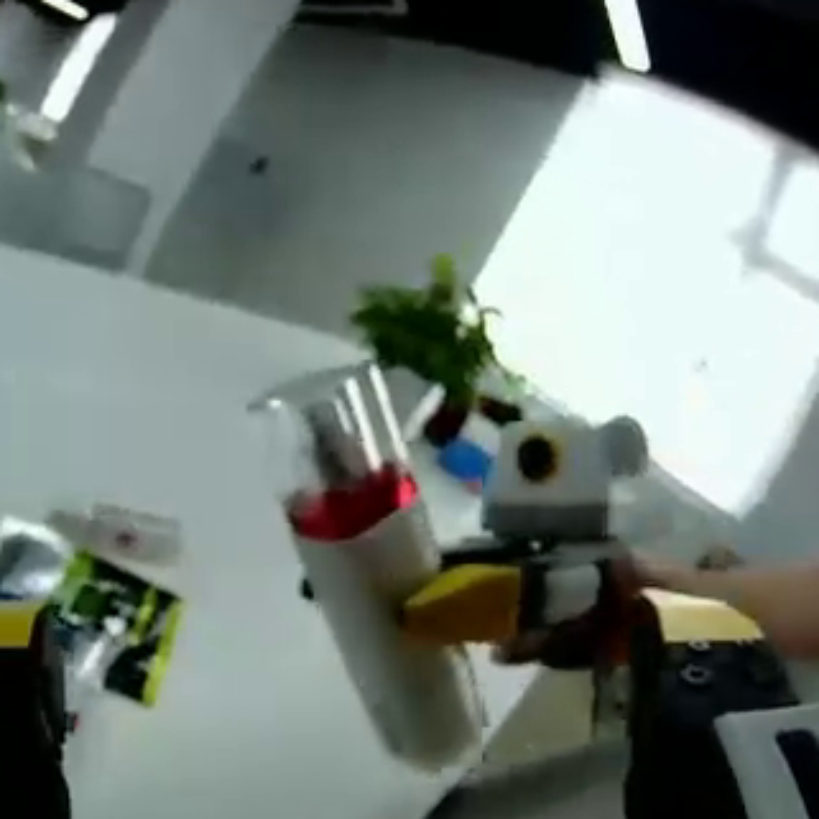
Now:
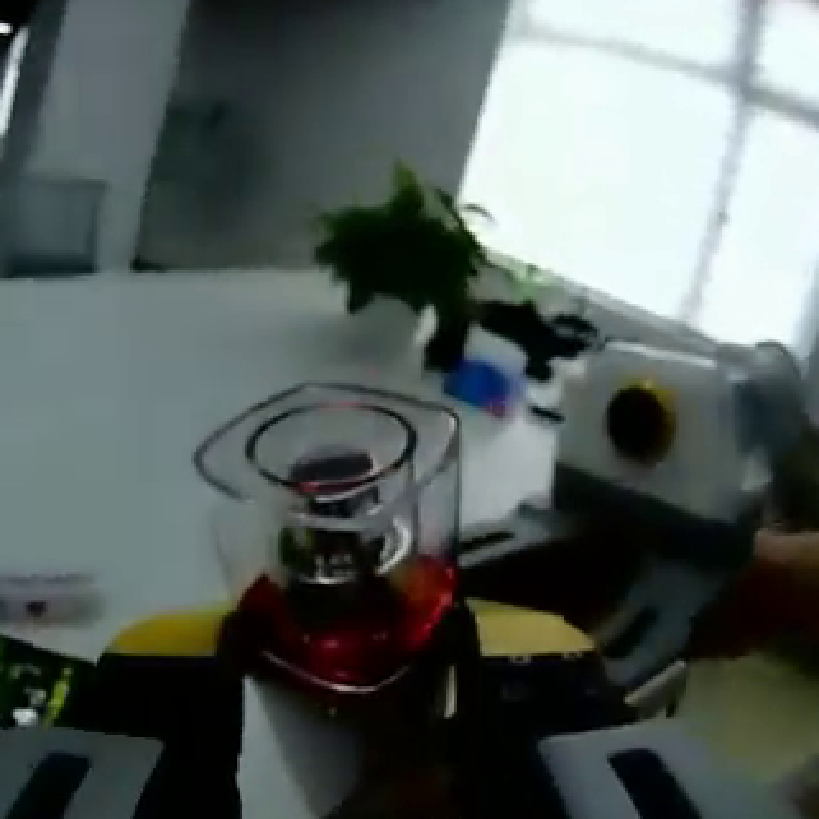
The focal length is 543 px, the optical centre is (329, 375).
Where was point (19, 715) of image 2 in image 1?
[108, 621]
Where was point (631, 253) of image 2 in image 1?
[615, 381]
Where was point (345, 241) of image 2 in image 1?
[380, 311]
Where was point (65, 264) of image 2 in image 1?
[107, 261]
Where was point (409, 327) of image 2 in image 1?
[417, 401]
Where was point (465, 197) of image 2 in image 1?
[475, 297]
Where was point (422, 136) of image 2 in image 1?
[451, 230]
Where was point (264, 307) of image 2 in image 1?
[289, 351]
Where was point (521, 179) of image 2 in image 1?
[530, 292]
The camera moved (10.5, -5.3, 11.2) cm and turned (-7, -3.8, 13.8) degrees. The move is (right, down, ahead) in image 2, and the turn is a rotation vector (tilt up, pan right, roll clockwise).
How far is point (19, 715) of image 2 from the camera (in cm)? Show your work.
Same point in image 1: (108, 621)
Lens distortion: too large to triangulate
Estimated depth ~ 25.3 cm
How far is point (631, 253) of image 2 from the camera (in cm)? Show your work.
Same point in image 1: (615, 381)
Lens distortion: too large to triangulate
Estimated depth ~ 195.2 cm
